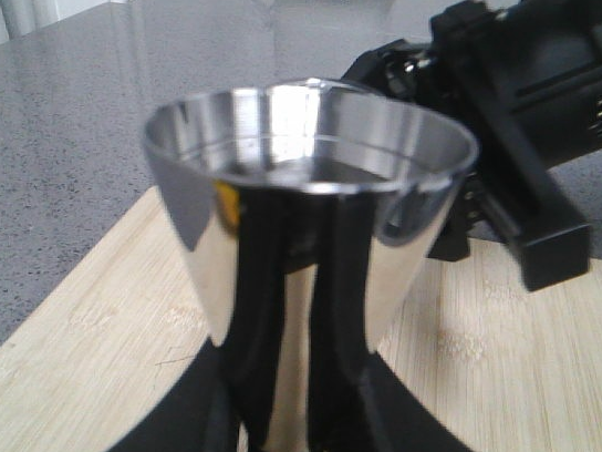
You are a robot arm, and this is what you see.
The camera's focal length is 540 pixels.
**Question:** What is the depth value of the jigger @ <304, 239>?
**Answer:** 6.2cm

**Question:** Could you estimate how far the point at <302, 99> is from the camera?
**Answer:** 10.4cm

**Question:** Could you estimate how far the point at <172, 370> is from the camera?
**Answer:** 22.4cm

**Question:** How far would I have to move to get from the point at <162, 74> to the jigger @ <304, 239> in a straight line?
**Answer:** 52.8cm

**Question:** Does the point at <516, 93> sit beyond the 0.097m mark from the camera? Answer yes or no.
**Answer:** Yes

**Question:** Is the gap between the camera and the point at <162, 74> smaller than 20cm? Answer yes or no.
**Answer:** No

